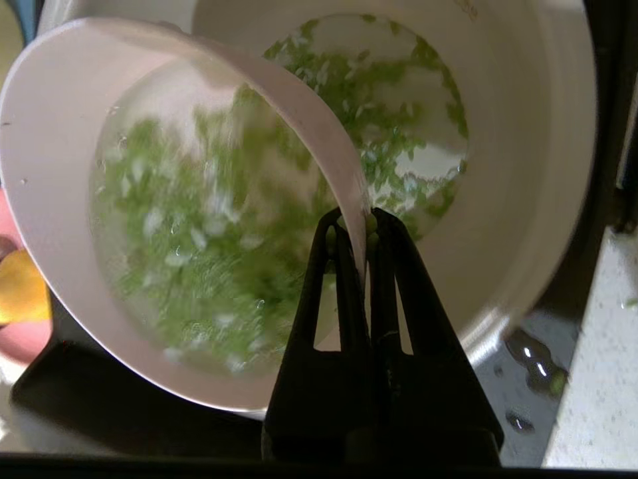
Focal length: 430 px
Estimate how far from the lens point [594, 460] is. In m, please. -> About 0.304 metres.
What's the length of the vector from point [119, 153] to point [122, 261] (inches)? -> About 1.8 inches.
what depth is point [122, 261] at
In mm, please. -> About 187 millimetres.
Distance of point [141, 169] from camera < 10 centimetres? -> No.
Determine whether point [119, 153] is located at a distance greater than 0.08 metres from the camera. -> Yes.
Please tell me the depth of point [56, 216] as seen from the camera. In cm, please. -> About 17.5 centimetres.
